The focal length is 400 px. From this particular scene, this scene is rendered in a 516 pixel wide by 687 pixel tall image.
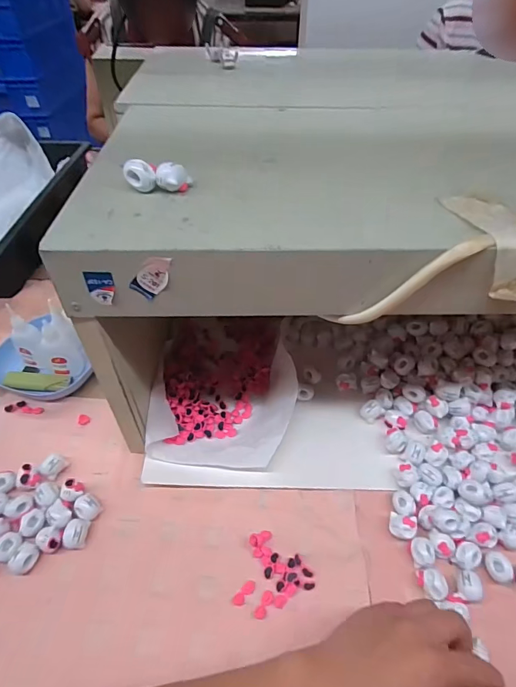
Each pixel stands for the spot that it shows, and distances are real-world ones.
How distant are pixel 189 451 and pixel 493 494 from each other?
0.327 m

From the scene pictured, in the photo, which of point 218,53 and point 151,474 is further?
point 218,53

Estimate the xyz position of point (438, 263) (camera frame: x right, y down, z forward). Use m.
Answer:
(0.123, -0.054, 0.271)

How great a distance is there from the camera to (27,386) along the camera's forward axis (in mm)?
524

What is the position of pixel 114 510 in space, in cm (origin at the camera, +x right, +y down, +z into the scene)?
(-15.0, 17.6, 41.9)

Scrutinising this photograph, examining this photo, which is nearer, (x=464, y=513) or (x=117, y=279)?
(x=117, y=279)

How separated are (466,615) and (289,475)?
0.231 m

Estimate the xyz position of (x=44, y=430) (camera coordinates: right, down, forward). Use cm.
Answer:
(-25.7, 10.5, 48.1)

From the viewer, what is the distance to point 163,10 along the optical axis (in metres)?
0.961

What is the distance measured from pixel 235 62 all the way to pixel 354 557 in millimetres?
685

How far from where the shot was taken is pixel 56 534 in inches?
15.27

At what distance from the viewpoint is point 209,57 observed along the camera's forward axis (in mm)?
615

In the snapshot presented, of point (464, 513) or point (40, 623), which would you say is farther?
point (464, 513)

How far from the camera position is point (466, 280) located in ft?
0.945

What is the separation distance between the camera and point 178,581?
375 mm

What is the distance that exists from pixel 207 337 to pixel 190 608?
1.066 ft

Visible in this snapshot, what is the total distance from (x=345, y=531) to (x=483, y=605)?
0.425 ft

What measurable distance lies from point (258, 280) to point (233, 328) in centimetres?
18.6

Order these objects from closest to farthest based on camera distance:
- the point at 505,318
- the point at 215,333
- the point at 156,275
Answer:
the point at 156,275 < the point at 505,318 < the point at 215,333

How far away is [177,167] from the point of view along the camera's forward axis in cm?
30.9

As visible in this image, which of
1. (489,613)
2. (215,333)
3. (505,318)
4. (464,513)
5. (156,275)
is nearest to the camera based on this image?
(156,275)

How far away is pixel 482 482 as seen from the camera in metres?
0.409

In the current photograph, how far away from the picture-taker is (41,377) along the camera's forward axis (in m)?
0.527
